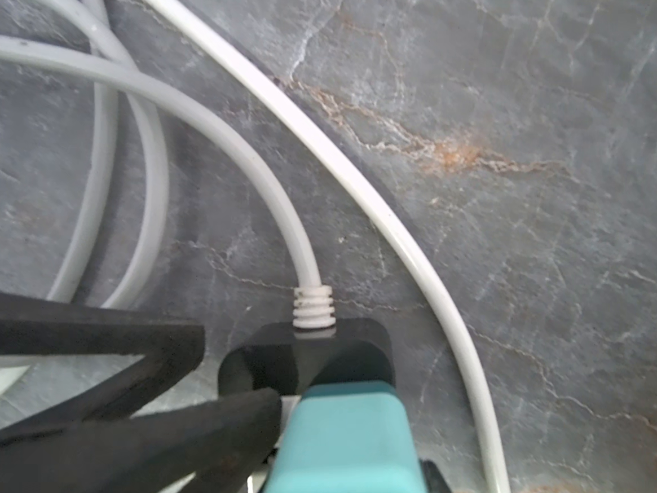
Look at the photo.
Need to know the nearer one: point (26, 245) or point (524, 382).
Options: point (524, 382) | point (26, 245)
=> point (524, 382)
Please compute the straight-line distance between point (166, 183) and point (332, 182).
Options: 55 millimeters | 18 millimeters | 32 millimeters
=> 55 millimeters
Please tell me the depth of point (25, 82) as seen from the camera.
Options: 149 millimeters | 75 millimeters
=> 149 millimeters
Tell me the distance from the camera to point (254, 162).
Options: 238 millimeters | 123 millimeters
=> 123 millimeters
